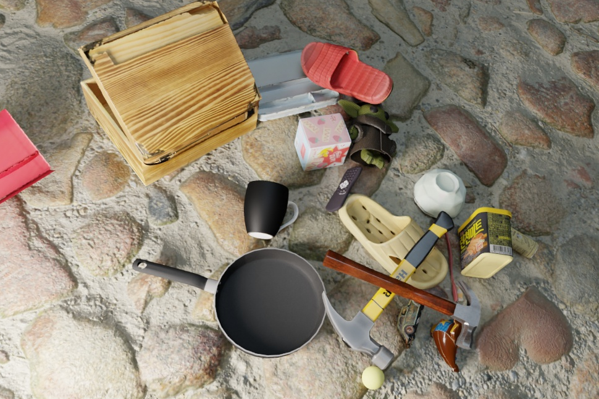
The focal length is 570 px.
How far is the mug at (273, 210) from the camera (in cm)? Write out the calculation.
Edge pixels: (269, 181), (269, 239)
True size ≈ 11.6 cm
Size in pixels = 239 - 181 = 58 px
Depth = focal length * true size / size in pixels = 570 * 11.6 / 58 = 114.0 cm
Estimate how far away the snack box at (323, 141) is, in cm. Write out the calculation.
Edge pixels: (323, 115), (323, 168)
True size ≈ 11.4 cm
Size in pixels = 168 - 115 = 53 px
Depth = focal length * true size / size in pixels = 570 * 11.4 / 53 = 122.6 cm
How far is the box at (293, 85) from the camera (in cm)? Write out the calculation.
Edge pixels: (258, 111), (338, 94)
True size ≈ 19.1 cm
Size in pixels = sqrt((338 - 258)^2 + (111 - 94)^2) = 82 px
Depth = focal length * true size / size in pixels = 570 * 19.1 / 82 = 132.8 cm
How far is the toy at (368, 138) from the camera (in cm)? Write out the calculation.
Edge pixels: (369, 103), (369, 166)
True size ≈ 13.8 cm
Size in pixels = 166 - 103 = 63 px
Depth = focal length * true size / size in pixels = 570 * 13.8 / 63 = 124.9 cm
